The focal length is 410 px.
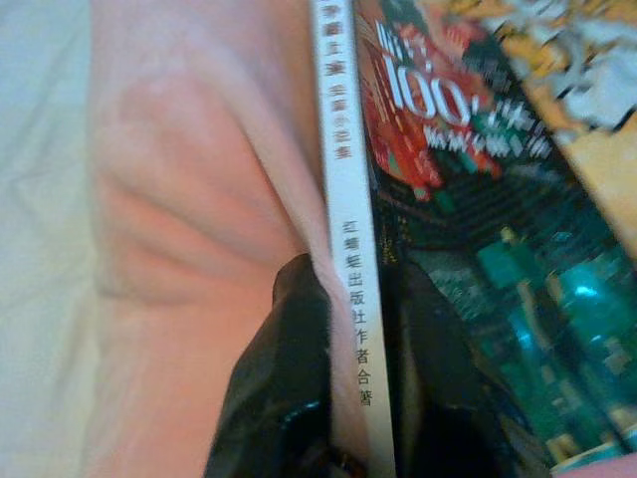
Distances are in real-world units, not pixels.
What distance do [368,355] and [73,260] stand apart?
23.9cm

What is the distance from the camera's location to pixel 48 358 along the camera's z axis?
204 mm

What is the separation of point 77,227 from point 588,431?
0.287 meters

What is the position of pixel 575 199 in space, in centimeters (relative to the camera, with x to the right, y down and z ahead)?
(9.5, -1.6, 15.1)

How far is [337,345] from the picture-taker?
0.235 ft

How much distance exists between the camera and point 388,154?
12.9 centimetres

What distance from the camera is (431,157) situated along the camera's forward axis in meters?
0.141

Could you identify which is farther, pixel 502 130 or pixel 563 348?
pixel 502 130

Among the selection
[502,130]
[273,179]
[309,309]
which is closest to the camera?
[309,309]

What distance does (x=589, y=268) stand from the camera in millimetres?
136

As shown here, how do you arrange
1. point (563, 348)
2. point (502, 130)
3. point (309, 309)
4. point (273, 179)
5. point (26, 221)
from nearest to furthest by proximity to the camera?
point (309, 309) → point (273, 179) → point (563, 348) → point (502, 130) → point (26, 221)

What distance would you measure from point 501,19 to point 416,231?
0.134 metres

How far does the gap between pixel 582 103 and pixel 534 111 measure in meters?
0.025

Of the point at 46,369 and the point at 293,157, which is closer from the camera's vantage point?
the point at 293,157

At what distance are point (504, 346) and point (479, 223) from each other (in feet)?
0.133

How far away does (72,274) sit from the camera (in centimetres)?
24.1

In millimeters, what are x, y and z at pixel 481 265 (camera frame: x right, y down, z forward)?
(51, 8, 129)

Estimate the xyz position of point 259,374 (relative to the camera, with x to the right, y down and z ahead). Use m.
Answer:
(-0.010, 0.020, 0.061)

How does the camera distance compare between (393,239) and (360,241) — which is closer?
(360,241)

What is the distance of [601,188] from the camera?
155mm

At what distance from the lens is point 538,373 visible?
0.119 metres

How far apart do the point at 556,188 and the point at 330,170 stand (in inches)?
4.37

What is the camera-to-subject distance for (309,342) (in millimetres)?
62
